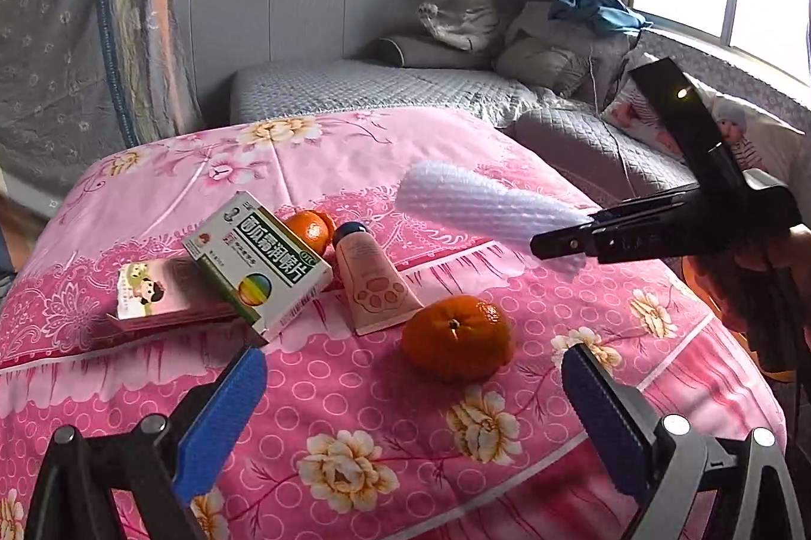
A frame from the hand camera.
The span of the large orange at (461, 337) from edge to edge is 0.065 m.
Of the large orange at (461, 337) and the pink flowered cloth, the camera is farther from the large orange.
